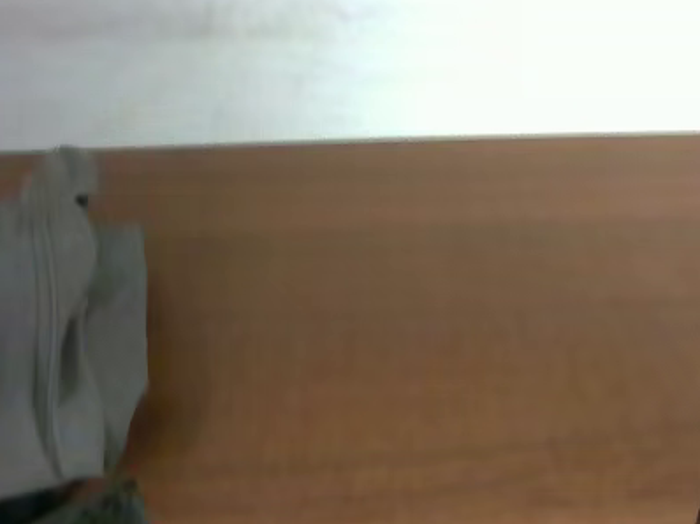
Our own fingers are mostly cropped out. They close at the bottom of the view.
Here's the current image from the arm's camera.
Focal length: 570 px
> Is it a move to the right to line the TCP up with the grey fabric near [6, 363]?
nope
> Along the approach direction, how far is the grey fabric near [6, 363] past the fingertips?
7.6 inches forward.
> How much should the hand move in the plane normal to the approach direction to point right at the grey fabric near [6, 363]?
9.1 inches left, 3.7 inches down.
